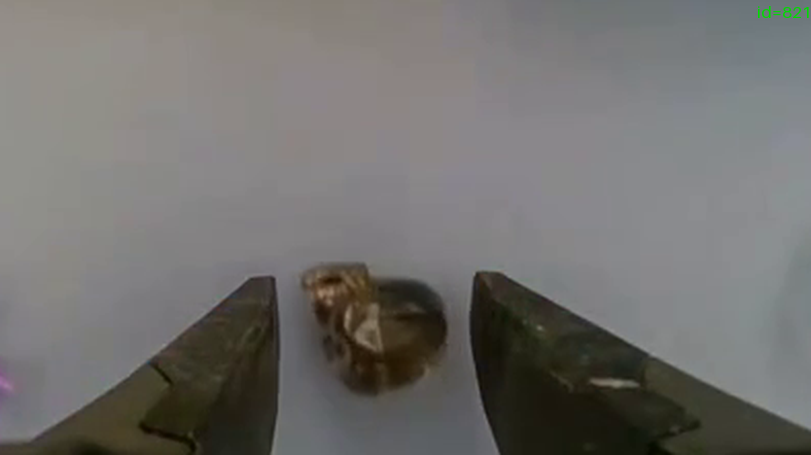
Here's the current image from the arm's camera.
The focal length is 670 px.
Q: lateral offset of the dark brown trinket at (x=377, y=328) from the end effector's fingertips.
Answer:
1 mm to the right
